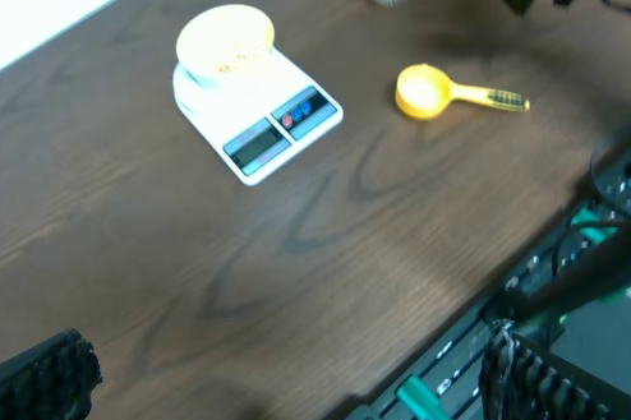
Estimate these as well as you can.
The approach depth from the fingertips to the scale at 263,114 is about 442 mm.
Measured sideways from the fingers, the position of the scale at 263,114 is 31 mm left.
